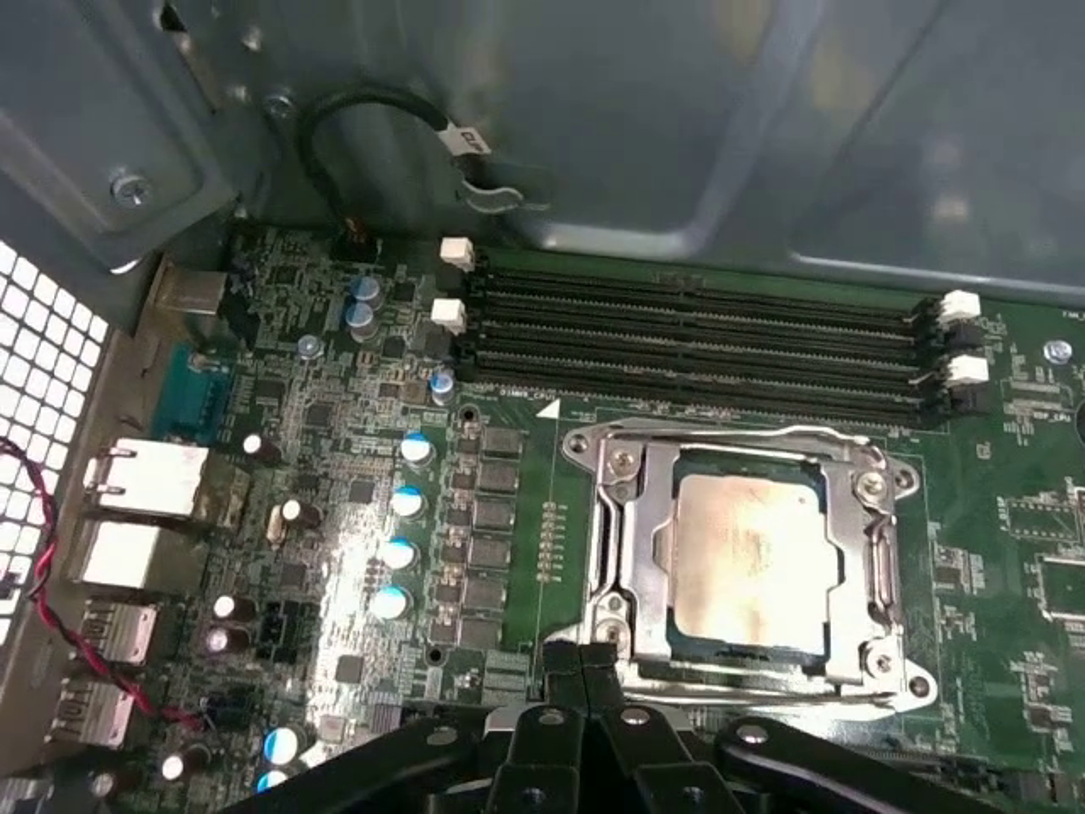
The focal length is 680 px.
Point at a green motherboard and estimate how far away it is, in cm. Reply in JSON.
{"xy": [339, 509], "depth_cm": 18.5}
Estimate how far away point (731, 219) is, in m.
0.19
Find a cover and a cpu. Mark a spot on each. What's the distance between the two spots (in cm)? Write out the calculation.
Cover: pixel (617, 568), depth ~ 17.7 cm
Cpu: pixel (748, 546), depth ~ 17.7 cm
Difference in the image plane ~ 3.5 cm
Depth difference = 17.7 - 17.7 = 0.0 cm
Distance = sqrt(difference in the image plane**2 + depth difference**2) = sqrt(3.5**2 + 0.0**2) = 3.5 cm
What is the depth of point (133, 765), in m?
0.16
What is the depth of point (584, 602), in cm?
17.6
